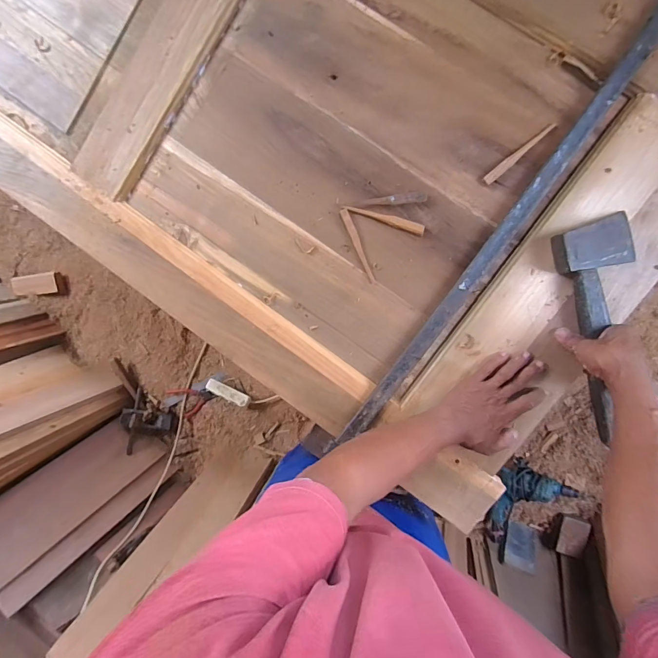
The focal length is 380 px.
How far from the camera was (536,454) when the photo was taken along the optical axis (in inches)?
49.25

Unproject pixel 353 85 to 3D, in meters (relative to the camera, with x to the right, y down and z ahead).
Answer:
(0.039, -0.391, 0.608)

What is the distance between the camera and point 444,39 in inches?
22.70

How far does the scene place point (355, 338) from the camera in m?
0.645

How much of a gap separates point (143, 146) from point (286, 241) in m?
0.308

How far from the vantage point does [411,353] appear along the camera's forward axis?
617 mm

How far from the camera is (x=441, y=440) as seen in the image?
0.524 m

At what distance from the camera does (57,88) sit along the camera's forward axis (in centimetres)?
67.8

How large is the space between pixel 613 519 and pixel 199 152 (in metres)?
0.762

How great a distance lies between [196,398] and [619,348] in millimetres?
1284

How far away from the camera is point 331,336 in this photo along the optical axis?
0.650 meters

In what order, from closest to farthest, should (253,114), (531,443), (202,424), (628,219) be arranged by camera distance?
(628,219)
(253,114)
(531,443)
(202,424)

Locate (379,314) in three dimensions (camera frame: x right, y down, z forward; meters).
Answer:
(0.085, -0.024, 0.631)

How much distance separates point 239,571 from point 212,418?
124.1cm

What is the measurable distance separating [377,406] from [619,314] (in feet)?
1.293

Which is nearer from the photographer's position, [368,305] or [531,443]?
[368,305]

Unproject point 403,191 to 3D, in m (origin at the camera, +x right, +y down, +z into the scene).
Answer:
(0.119, -0.220, 0.608)

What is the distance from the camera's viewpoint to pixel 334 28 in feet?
1.970

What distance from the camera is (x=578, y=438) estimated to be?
48.12 inches

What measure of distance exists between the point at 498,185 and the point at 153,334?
4.159 feet

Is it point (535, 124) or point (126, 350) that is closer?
point (535, 124)

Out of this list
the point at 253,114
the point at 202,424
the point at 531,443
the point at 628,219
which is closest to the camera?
the point at 628,219

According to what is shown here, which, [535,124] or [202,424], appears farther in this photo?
[202,424]
